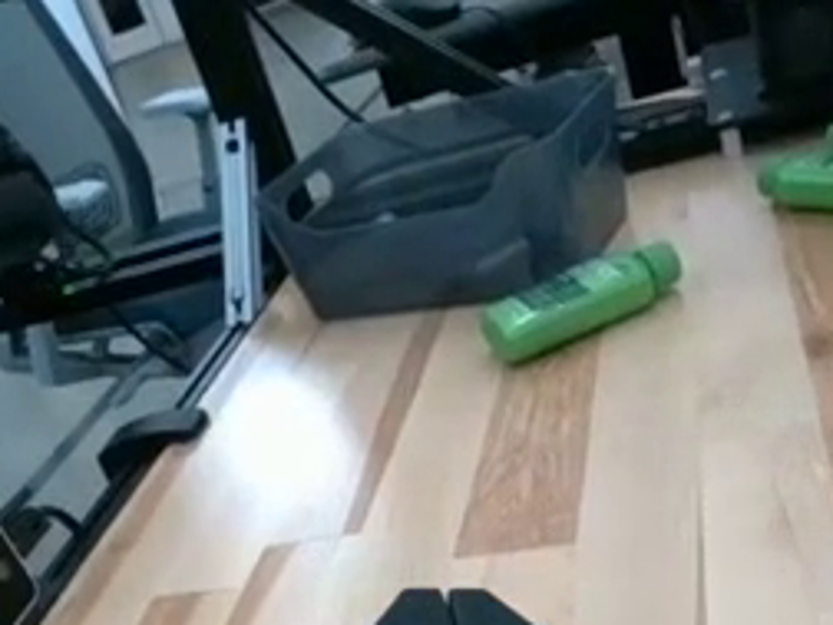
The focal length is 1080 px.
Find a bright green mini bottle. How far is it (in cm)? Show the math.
Pixel: (619, 282)
Edges: (487, 342), (680, 256)
Apparent size = √((680 - 487)² + (342 - 256)²) = 211 px
Physical size ≈ 10.6 cm
Distance from the camera = focal length · physical size / apparent size = 1080 · 10.6 / 211 = 54.3 cm
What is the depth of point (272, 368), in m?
0.62
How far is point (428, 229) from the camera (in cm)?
59.8
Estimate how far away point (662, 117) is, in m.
0.72
